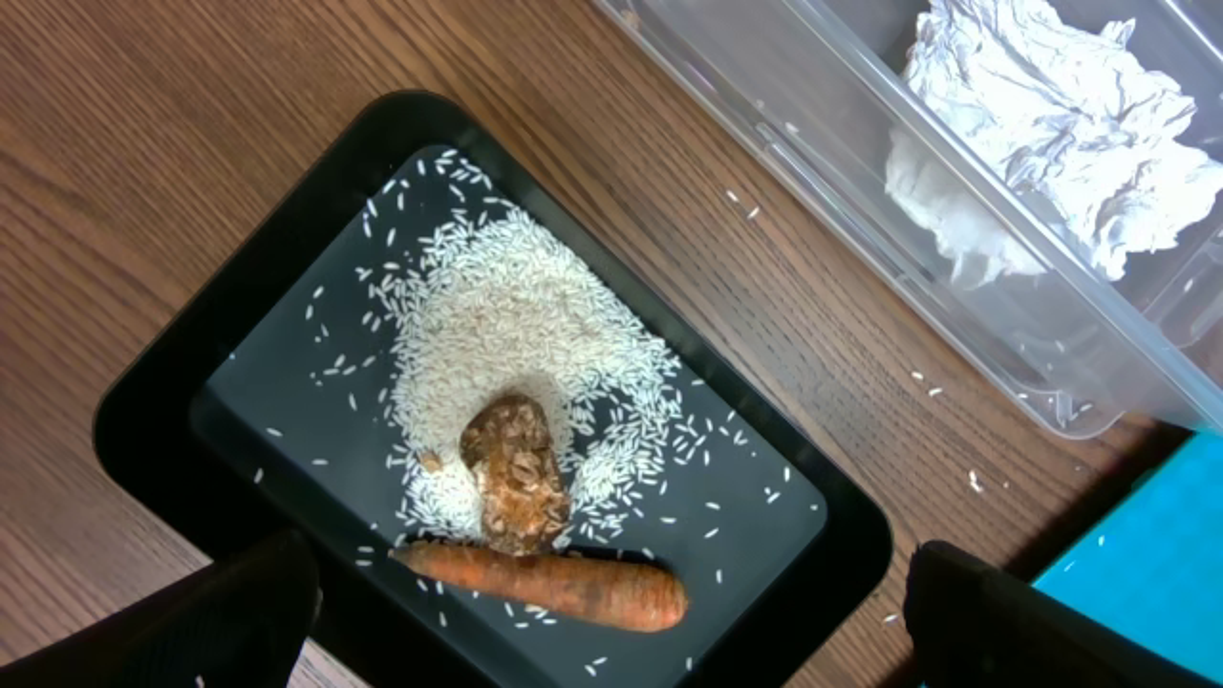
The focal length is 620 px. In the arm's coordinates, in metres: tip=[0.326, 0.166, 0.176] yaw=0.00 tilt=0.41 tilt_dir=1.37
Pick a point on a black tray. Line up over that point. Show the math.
Black tray: at (218, 385)
Spot straight below the gripper: (576, 399)
Offset right in the picture: about -0.152 m
Offset up in the picture: about 0.006 m
Picture right, in the arm's axes = (cos(yaw), sin(yaw)) = (cos(0.00), sin(0.00)) = (1.000, 0.000)
Picture up, in the arm's axes = (-sin(yaw), cos(yaw)) = (0.000, 1.000)
Move = offset right * picture right + offset up * picture up = -0.152 * (1.000, 0.000) + 0.006 * (0.000, 1.000) = (-0.152, 0.006) m
Target = tip + move = (0.326, 0.166) + (-0.152, 0.006) = (0.174, 0.172) m
Length of the move = sqrt((-0.152)^2 + 0.006^2) = 0.152 m
Lined up before moving (within 0.02 m)? 0.152 >= 0.02, so no
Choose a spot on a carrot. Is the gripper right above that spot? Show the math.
Carrot: at (625, 595)
Spot straight below the gripper: (576, 399)
Offset right in the picture: about 0.020 m
Offset up in the picture: about -0.079 m
Picture right, in the arm's axes = (cos(yaw), sin(yaw)) = (cos(0.00), sin(0.00)) = (1.000, 0.000)
Picture up, in the arm's axes = (-sin(yaw), cos(yaw)) = (0.000, 1.000)
Move = offset right * picture right + offset up * picture up = 0.020 * (1.000, 0.000) + (-0.079) * (0.000, 1.000) = (0.020, -0.079) m
Target = tip + move = (0.326, 0.166) + (0.020, -0.079) = (0.346, 0.087) m
Length of the move = sqrt(0.020^2 + (-0.079)^2) = 0.081 m
Lined up (within 0.02 m)? 0.081 >= 0.02, so no
